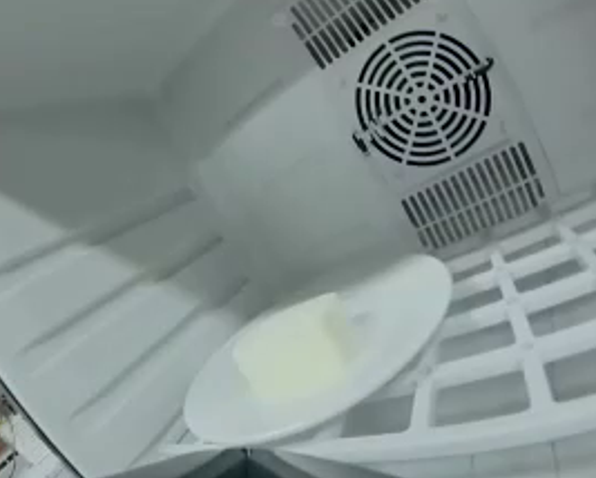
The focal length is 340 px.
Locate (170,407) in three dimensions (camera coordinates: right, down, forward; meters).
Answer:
(-0.072, 0.097, 0.170)

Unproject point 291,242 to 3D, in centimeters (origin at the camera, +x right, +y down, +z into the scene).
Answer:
(-0.5, 0.2, 27.2)

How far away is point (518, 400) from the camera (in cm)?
23.7

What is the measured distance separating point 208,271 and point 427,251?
0.523ft

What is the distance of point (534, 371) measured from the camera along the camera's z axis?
0.085 m

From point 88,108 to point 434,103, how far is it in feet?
0.749

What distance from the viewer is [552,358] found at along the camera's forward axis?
86mm

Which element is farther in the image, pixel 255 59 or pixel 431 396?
pixel 255 59

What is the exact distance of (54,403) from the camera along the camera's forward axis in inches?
4.82

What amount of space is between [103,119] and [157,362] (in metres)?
0.177

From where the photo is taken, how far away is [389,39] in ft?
0.636

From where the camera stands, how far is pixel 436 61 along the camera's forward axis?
188 mm

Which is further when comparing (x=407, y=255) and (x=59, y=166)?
(x=407, y=255)

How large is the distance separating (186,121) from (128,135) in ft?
0.166

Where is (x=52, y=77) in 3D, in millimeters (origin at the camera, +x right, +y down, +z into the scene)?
(-142, -103, 165)

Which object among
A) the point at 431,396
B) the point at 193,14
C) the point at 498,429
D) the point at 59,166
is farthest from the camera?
the point at 193,14

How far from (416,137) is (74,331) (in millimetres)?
226

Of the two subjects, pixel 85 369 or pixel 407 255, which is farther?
pixel 407 255

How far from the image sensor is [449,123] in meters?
0.198

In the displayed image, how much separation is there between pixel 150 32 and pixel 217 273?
0.175 meters

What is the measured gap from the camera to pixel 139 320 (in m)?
0.179

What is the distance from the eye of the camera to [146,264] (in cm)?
19.9

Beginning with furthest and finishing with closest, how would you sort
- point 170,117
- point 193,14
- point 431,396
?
point 170,117 > point 193,14 > point 431,396
